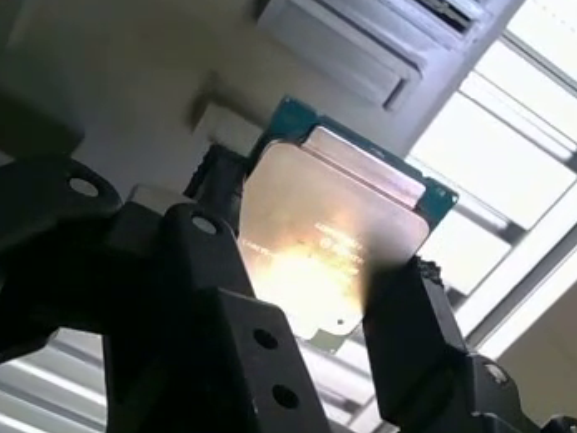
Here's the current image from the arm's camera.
Query: Give an estimate of the distance between the cpu at (331, 215) and the point at (147, 29). Roughly is fine. Reply in plain English.
Result: From the cpu at (331, 215) to the point at (147, 29) it is 13 centimetres.
Query: what's the real distance the point at (95, 84) to the point at (73, 312)
Roughly is fine. Reply in plain English.
Result: As the crow flies, the point at (95, 84) to the point at (73, 312) is 16 centimetres.
Query: Measure how far the point at (245, 408) and the point at (236, 122) are from each other. Roughly is fine. Reply in plain English.
Result: A straight line from the point at (245, 408) to the point at (236, 122) would be 18 centimetres long.
Query: Let me check the distance from the point at (180, 320) to the point at (163, 177). Roughly is fine. Reply in plain English.
Result: The distance of the point at (180, 320) from the point at (163, 177) is about 17 centimetres.
Query: So which is further, the point at (95, 84) or the cpu at (331, 215)? Reply in plain English.
Result: Of the point at (95, 84) and the cpu at (331, 215), the one with the larger depth is the point at (95, 84).
Query: How far does the point at (245, 408) lie from the point of view of this shot? Roughly is fine. Reply in plain English.
Result: The estimated depth of the point at (245, 408) from the camera is 7 centimetres.
Query: Tell me: the point at (163, 177) or the point at (73, 312), which is nearer the camera? Reply in plain English.
Result: Between the point at (163, 177) and the point at (73, 312), the one that comes first in depth is the point at (73, 312).
Query: How far is the point at (236, 122) from where the picture was taken? Roughly is fine. Reply in plain English.
Result: The point at (236, 122) is at a depth of 24 centimetres.
